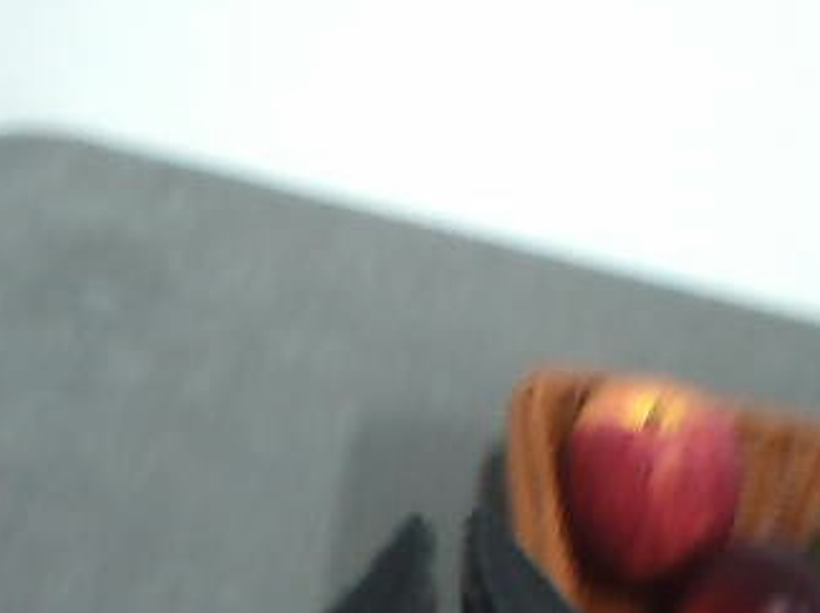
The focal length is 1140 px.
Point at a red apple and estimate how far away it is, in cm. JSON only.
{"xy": [652, 478], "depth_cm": 42.0}
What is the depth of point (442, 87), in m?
0.742
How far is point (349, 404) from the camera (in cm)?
54.9
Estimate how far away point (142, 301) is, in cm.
59.2
